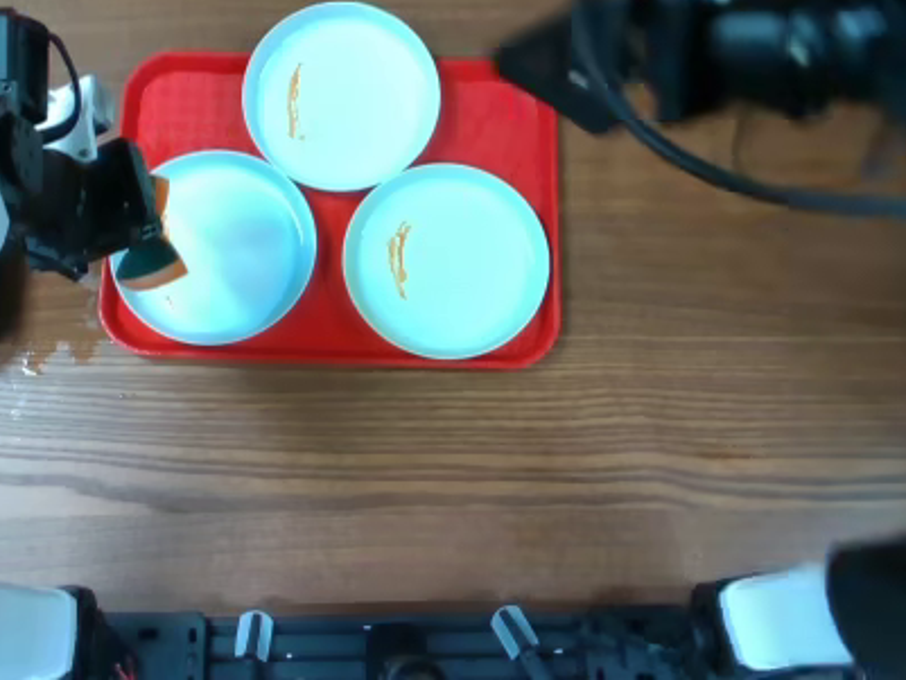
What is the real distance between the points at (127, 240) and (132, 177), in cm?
4.7
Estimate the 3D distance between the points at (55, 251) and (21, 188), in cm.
14.3
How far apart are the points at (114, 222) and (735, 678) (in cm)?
51.4
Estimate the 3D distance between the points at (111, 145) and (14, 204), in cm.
15.3
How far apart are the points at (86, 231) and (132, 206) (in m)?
0.035
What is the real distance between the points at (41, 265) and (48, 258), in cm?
0.7
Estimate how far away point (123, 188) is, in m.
0.709
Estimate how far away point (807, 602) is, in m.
0.572
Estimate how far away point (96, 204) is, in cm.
69.3
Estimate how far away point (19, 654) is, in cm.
59.9
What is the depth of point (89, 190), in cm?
68.5
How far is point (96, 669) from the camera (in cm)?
70.6
